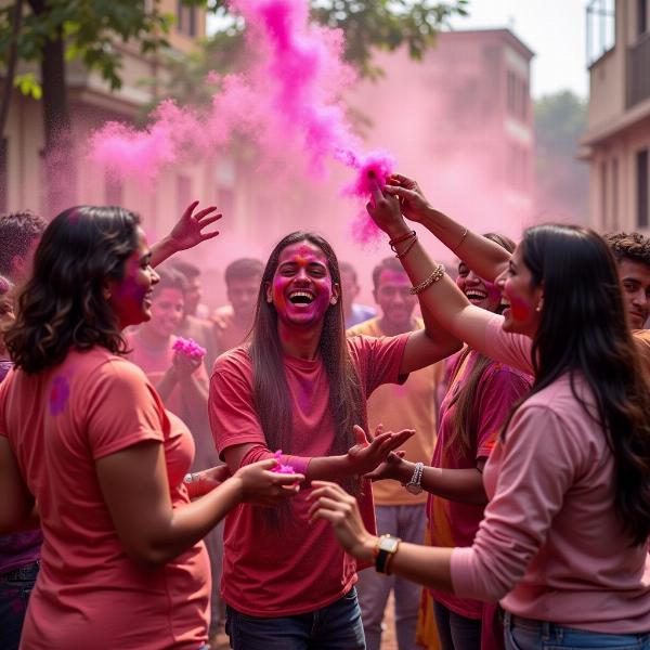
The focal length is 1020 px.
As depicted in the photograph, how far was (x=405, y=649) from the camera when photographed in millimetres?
6129

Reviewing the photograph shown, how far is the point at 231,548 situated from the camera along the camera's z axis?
12.6 feet

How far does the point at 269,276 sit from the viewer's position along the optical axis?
4121mm

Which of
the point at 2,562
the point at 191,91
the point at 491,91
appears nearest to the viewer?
the point at 2,562

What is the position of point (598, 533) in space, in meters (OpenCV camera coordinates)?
(0.74, 0.57, 2.77)

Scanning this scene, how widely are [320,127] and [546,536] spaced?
105 inches

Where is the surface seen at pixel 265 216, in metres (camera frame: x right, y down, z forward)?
(-1.58, -2.91, 27.25)

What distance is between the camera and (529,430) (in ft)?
8.97

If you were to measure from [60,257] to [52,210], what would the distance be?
16.0 feet

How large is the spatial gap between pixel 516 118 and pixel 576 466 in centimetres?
5196

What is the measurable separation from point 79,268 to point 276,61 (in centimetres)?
286

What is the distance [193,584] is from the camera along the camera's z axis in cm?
302

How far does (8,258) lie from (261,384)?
139 cm

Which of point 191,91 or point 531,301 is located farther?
point 191,91

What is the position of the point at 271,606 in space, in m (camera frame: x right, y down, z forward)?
(-0.19, 1.01, 3.67)

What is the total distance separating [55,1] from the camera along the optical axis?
1005 cm

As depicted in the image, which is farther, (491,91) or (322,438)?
(491,91)

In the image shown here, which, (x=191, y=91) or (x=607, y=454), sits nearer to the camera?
(x=607, y=454)

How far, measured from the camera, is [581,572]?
9.13 ft

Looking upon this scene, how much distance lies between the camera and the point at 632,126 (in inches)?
944

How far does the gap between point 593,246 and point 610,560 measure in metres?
0.87

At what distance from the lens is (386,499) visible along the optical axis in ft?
20.4

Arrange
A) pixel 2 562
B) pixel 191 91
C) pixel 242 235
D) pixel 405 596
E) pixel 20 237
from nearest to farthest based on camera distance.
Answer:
pixel 2 562
pixel 20 237
pixel 405 596
pixel 191 91
pixel 242 235
